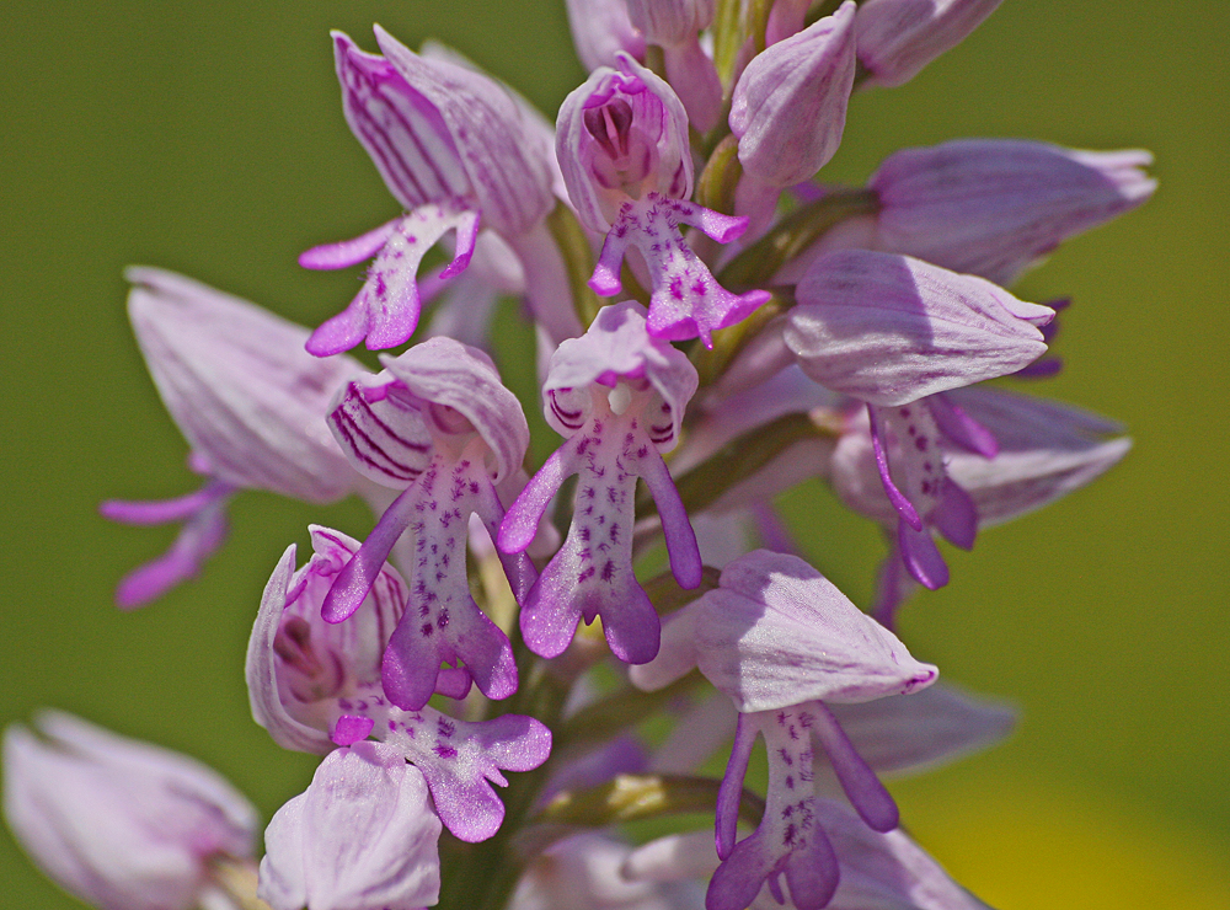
Measure the flower bud at x=1001, y=201 for me, longest side.
1. 0.6 inches
2. 1.1 inches
3. 2.2 inches
Answer: 1. 0.6 inches
What would you say the width of the flower bud at x=1001, y=201 is (inches)?
Answer: 0.3 inches
